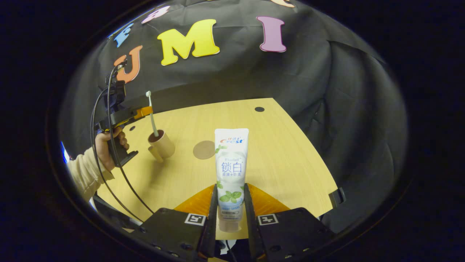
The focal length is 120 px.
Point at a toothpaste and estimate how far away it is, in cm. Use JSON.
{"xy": [231, 167], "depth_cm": 11.5}
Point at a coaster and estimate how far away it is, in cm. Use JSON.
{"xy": [203, 149], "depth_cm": 44.4}
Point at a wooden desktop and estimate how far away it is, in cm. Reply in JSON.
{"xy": [283, 153], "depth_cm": 41.0}
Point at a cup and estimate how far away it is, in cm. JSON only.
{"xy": [161, 143], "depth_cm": 37.4}
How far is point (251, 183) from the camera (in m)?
0.33
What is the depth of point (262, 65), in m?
0.55
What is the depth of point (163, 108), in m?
0.69
